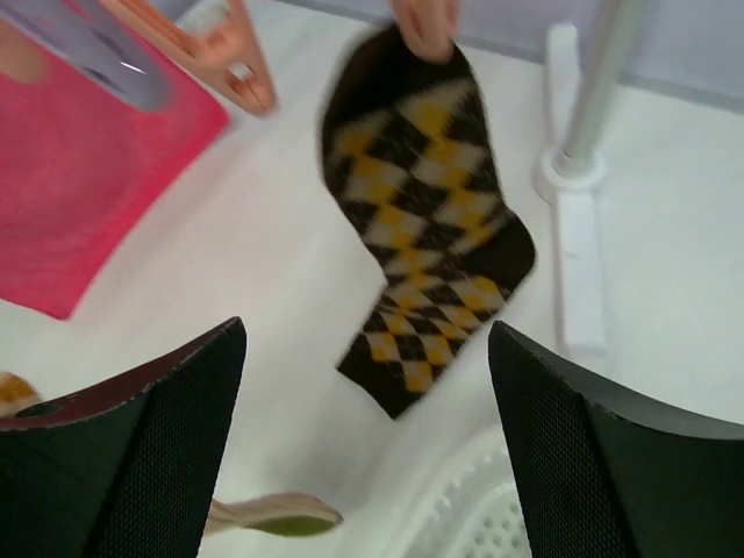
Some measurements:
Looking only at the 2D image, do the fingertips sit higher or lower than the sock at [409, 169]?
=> The fingertips are lower in the 2D image.
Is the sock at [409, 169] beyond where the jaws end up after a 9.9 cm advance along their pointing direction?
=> No.
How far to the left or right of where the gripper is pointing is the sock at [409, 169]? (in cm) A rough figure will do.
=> About 2 cm to the right.
